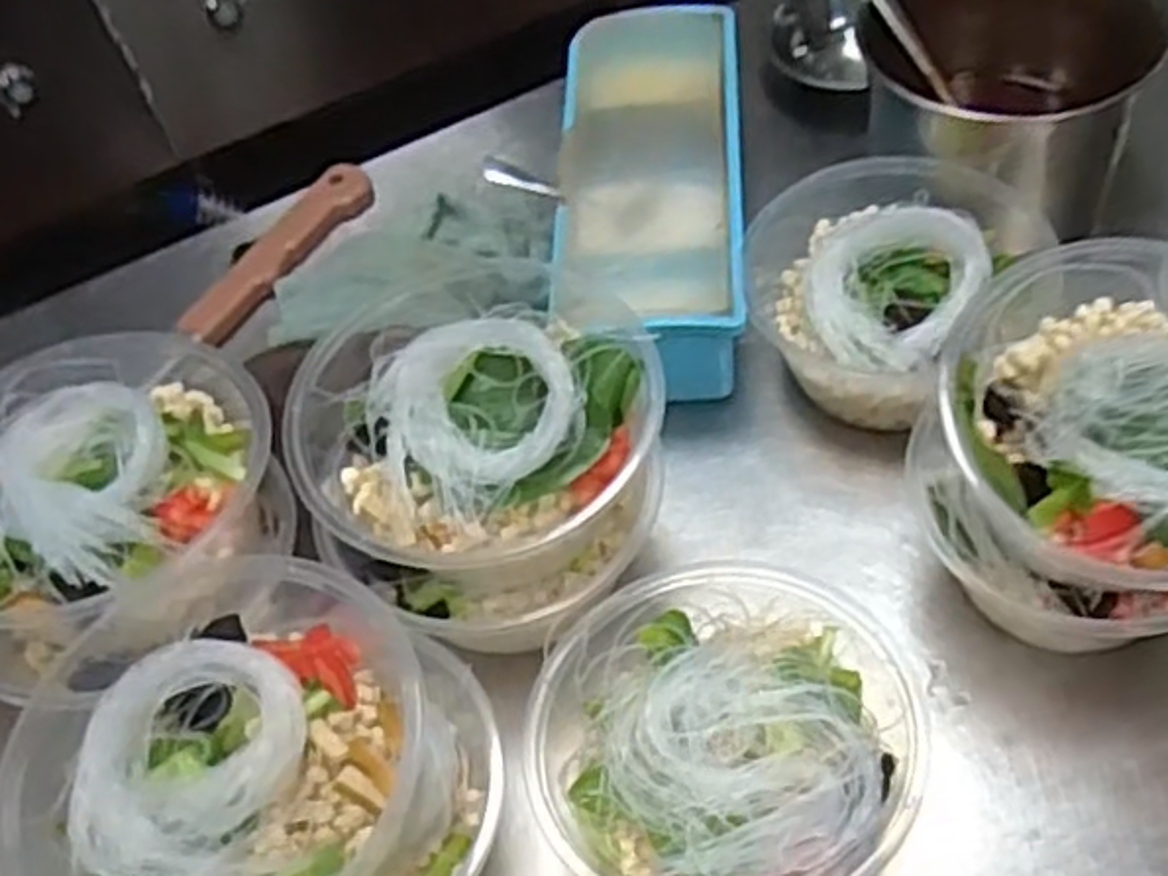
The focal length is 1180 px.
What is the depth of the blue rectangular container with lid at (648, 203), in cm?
72.1
